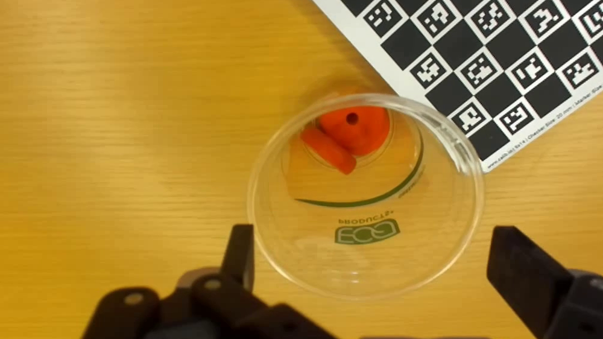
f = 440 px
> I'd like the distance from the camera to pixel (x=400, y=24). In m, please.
0.240 meters.
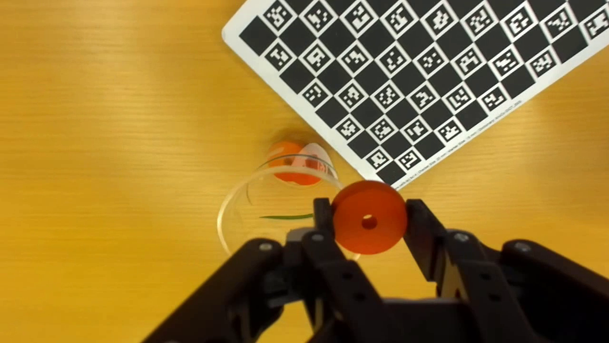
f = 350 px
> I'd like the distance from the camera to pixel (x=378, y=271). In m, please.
0.382 meters.
